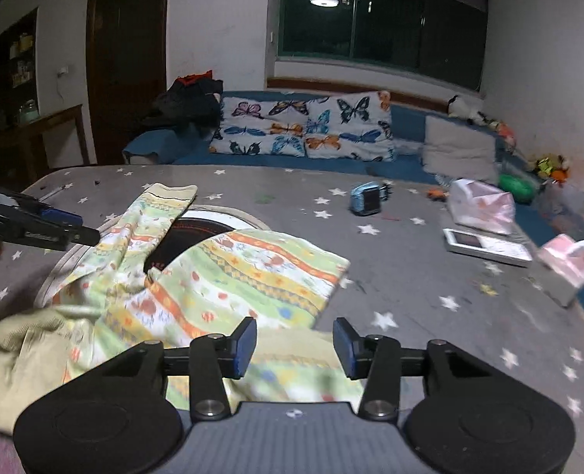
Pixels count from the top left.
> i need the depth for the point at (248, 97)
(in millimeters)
1800 millimeters
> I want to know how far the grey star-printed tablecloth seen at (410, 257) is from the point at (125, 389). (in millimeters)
349 millimeters
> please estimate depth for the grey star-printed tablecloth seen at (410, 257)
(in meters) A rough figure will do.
0.35 meters
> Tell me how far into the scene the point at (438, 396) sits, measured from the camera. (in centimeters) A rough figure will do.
5 centimeters
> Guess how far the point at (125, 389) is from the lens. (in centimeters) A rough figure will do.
5 centimeters
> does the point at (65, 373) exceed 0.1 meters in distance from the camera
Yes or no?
yes
